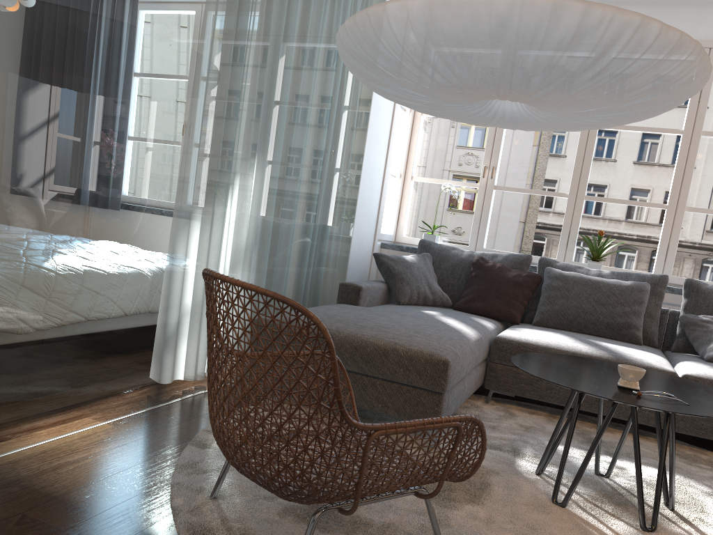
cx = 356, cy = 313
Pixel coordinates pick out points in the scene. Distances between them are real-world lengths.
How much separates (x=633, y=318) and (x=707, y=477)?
1.25 metres

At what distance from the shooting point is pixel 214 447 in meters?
2.27

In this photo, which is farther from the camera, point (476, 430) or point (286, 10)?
point (286, 10)

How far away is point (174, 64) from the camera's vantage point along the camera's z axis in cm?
237

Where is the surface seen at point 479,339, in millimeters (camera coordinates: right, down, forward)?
(650, 136, 3259)

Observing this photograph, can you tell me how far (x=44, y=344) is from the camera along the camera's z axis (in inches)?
80.5

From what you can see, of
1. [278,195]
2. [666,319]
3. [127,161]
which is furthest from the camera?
[666,319]

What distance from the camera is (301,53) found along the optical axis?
127 inches

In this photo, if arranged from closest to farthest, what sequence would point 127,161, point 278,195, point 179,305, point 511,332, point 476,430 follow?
point 476,430 → point 127,161 → point 179,305 → point 278,195 → point 511,332

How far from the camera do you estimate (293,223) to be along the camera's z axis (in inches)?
138

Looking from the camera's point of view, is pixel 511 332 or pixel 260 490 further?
pixel 511 332

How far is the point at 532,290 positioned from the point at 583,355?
0.88 m

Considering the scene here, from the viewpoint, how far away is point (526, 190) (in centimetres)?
481

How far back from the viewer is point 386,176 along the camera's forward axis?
4733 mm

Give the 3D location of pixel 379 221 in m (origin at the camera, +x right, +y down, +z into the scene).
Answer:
(0.17, -0.71, 4.76)

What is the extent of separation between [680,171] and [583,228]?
55956 millimetres

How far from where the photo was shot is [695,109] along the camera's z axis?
171 inches

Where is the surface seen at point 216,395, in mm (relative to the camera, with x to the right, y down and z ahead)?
(-364, 211, 1598)

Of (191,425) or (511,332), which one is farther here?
(511,332)

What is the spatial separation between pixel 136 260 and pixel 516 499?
1.68 meters

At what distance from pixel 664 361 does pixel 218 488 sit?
258 centimetres

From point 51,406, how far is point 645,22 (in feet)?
7.51

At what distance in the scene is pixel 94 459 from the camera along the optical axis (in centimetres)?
205
